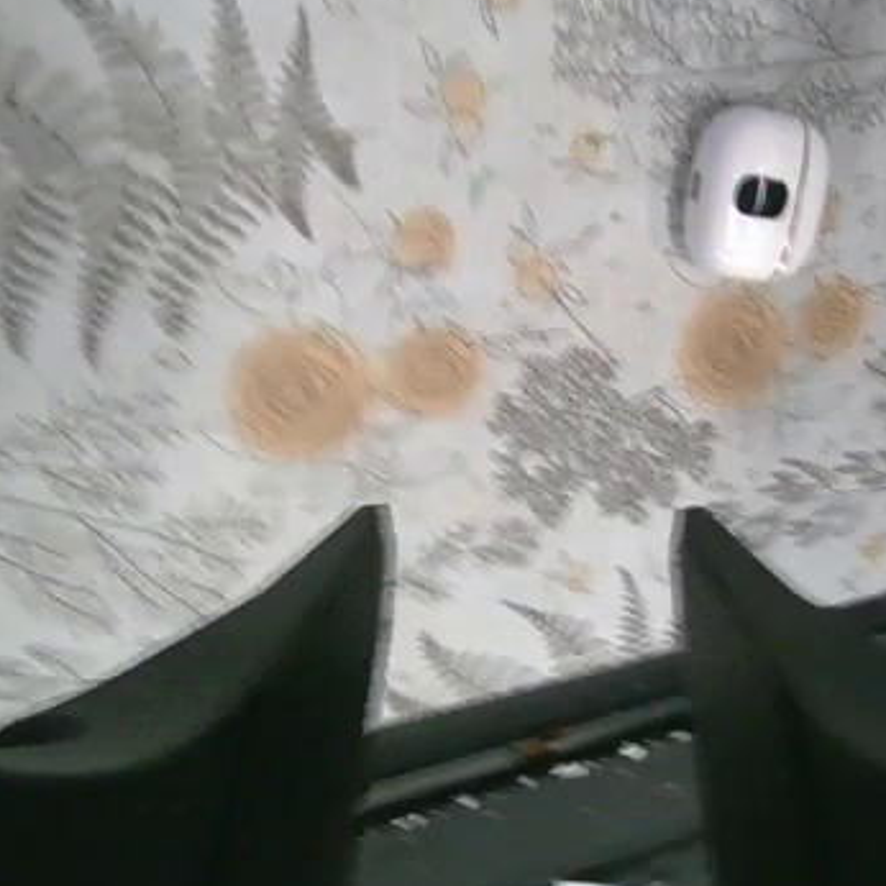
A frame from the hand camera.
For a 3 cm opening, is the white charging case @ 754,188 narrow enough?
No.
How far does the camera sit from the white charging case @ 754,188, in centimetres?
34.0 cm.
